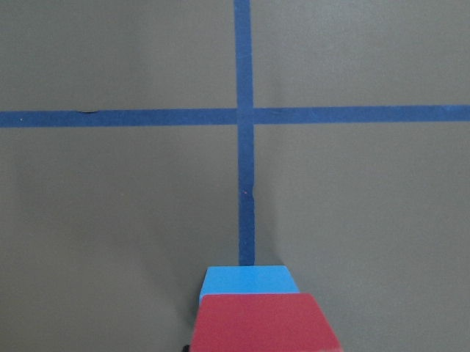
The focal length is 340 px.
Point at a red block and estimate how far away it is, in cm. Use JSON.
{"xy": [284, 322], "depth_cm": 13.0}
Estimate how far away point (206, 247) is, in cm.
21.0
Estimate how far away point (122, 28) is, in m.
0.207
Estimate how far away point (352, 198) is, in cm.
20.9
